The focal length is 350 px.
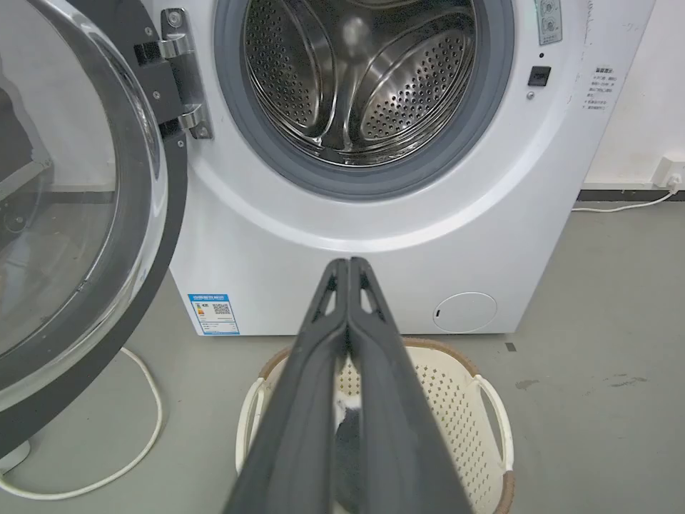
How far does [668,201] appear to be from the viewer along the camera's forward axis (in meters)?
1.053

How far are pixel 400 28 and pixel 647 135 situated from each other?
822mm

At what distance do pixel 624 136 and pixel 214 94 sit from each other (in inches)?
43.21

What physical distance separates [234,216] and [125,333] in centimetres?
19.5

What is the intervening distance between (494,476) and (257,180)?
458 millimetres

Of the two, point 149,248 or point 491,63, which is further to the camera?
point 491,63

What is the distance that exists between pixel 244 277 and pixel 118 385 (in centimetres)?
31.3

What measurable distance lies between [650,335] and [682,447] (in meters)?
0.235

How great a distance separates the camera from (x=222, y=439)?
54.7 cm

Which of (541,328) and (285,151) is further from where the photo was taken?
(541,328)

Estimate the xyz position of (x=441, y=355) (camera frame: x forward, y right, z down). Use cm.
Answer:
(49.3, 13.9, 14.1)

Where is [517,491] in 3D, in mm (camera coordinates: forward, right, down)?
(479, 246, 332)

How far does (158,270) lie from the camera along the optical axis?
406 millimetres

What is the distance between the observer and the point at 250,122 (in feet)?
1.403

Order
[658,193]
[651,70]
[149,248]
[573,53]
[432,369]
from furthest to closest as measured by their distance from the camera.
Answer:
[658,193] > [651,70] > [432,369] > [573,53] > [149,248]

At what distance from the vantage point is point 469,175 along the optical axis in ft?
1.523

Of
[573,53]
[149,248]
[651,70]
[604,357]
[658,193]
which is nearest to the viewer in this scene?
[149,248]

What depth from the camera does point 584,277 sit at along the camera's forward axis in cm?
80.7

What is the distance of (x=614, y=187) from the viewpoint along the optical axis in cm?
102.1

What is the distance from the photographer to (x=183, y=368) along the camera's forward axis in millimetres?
645

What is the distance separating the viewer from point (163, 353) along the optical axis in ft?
2.214

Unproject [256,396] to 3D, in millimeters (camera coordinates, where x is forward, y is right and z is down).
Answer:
(450, -110, 178)

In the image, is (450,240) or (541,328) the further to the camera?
(541,328)
